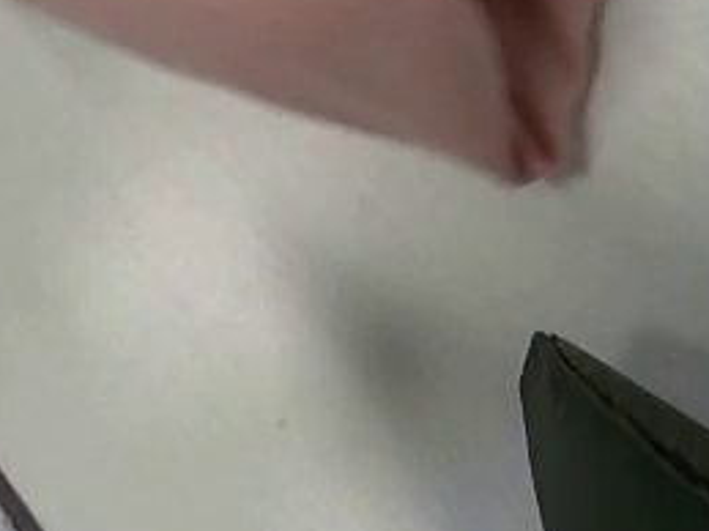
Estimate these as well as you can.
Looking at this photo, what's the depth of the spot at (688, 140)? Tell me briefly.
About 0.145 metres.
Depth to the spot at (606, 162), please. Tell me briefly.
Depth: 0.154 metres.
Judge whether the spot at (622, 266) lies more than 0.11 metres away from the camera. (yes/no)
yes
I'd like the distance from the camera to the spot at (562, 403). Tell me briefly.
Somewhere near 0.133 metres.
How far away from the viewer does the spot at (245, 12) sit? Tell me briefly.
Close to 0.152 metres.
